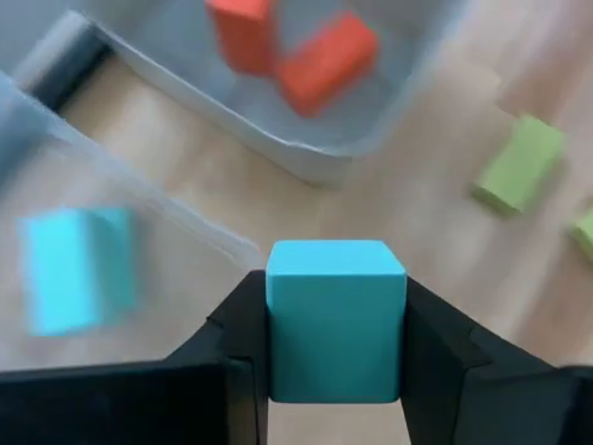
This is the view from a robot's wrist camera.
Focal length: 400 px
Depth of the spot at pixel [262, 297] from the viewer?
approximately 9.0 centimeters
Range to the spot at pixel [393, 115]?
approximately 26.1 centimeters
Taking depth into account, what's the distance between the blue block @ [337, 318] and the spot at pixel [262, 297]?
approximately 1.8 centimeters
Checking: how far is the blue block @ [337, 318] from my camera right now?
approximately 8.4 centimeters
